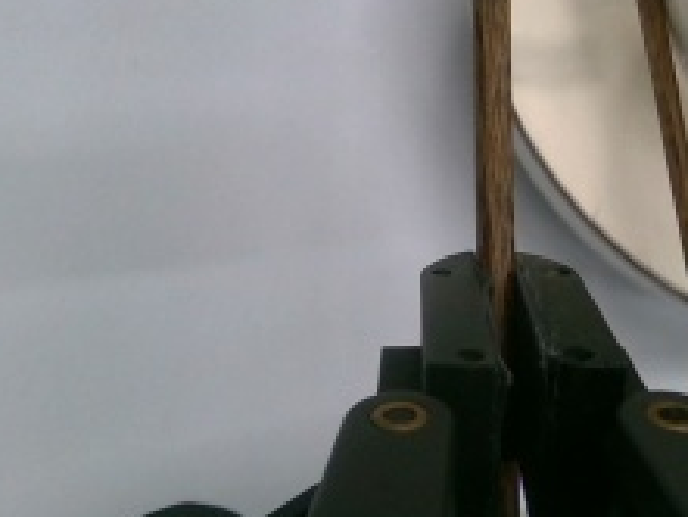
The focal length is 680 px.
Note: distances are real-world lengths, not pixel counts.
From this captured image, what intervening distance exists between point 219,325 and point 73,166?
4.9cm

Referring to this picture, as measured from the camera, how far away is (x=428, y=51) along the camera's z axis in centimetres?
20.5

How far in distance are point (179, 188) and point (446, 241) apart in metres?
0.07

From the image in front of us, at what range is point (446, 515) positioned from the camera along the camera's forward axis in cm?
5.8

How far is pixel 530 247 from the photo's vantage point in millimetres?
196

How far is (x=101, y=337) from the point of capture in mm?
157

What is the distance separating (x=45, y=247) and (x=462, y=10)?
138mm

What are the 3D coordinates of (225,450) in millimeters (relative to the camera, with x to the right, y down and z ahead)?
(-27, 44, 156)

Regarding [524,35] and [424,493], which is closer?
[424,493]

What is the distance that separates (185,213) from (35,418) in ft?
0.18

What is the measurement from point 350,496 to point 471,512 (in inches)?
0.92

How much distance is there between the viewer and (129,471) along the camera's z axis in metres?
0.15

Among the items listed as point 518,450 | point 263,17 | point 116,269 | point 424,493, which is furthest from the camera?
point 263,17

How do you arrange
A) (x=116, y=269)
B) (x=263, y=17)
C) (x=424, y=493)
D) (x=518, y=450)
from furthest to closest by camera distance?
1. (x=263, y=17)
2. (x=116, y=269)
3. (x=518, y=450)
4. (x=424, y=493)

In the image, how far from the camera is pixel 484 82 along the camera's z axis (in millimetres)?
102

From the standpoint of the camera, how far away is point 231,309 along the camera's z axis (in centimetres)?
16.6

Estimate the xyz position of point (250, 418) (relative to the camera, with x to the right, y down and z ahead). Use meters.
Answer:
(-0.021, 0.038, 0.160)

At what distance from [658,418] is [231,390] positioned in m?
0.11

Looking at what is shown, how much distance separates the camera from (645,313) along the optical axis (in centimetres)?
20.3

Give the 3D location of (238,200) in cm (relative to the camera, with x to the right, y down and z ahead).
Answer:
(-2.6, -1.4, 17.5)

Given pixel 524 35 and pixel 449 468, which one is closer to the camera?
pixel 449 468

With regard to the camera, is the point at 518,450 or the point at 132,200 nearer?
the point at 518,450

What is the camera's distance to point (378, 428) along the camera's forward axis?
0.234ft
